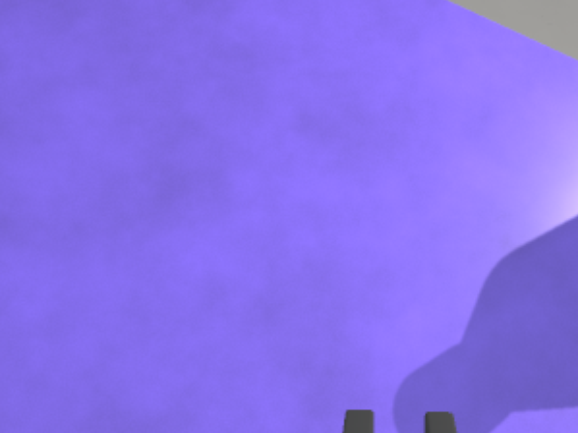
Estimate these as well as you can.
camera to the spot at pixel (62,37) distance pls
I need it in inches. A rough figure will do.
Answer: It's about 16 inches away.
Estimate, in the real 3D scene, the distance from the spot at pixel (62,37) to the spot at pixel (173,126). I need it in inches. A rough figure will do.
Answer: The distance is about 3 inches.
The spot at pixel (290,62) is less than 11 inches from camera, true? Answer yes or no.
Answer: No.
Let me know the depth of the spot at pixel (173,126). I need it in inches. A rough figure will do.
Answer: Estimated at 15 inches.
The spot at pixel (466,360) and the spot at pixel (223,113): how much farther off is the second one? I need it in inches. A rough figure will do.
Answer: Something like 2 inches.
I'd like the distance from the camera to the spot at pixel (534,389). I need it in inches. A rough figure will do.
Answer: About 12 inches.
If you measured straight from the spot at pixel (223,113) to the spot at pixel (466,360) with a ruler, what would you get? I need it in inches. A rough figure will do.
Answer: That's roughly 7 inches.
